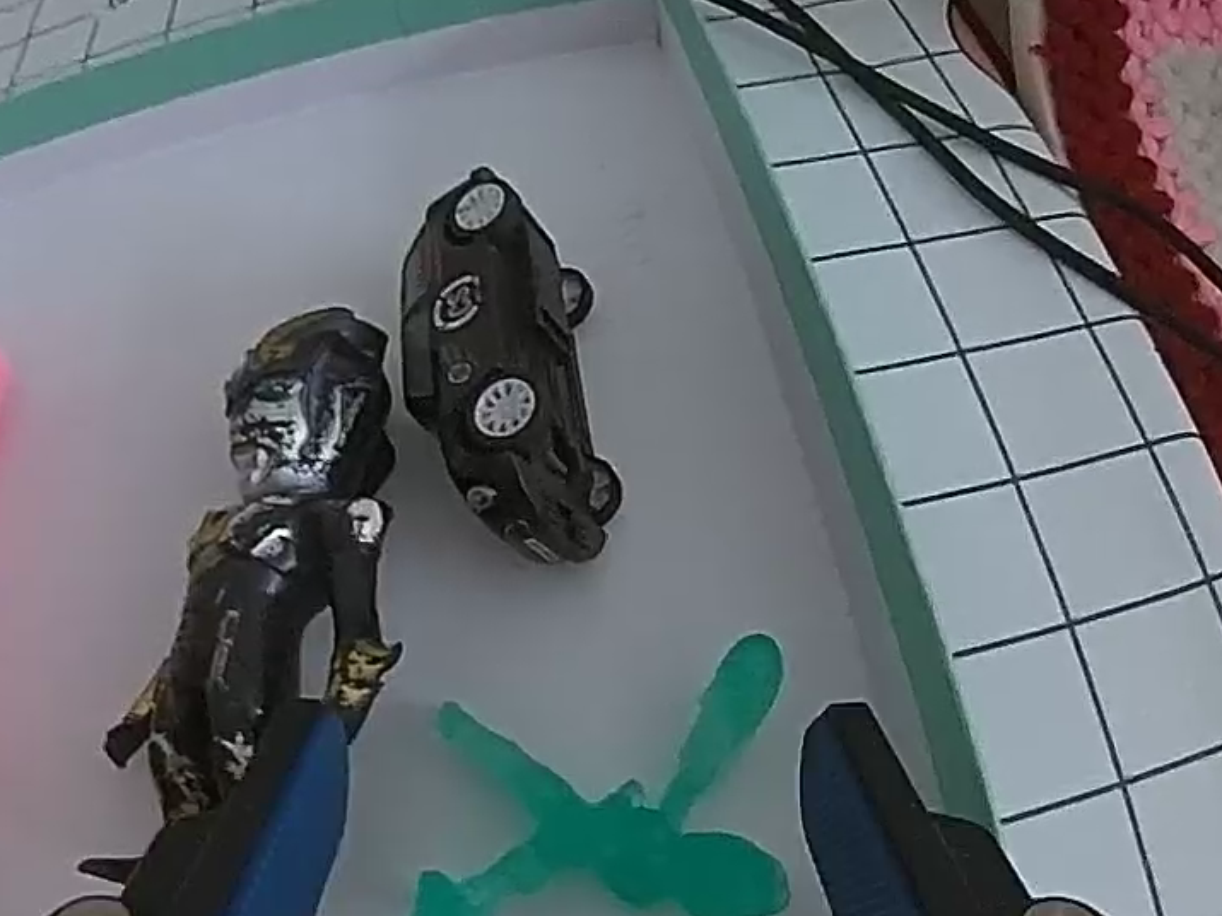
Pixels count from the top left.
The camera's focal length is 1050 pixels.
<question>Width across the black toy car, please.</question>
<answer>roughly 3.0 cm</answer>
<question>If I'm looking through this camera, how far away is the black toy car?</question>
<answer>roughly 17.0 cm</answer>
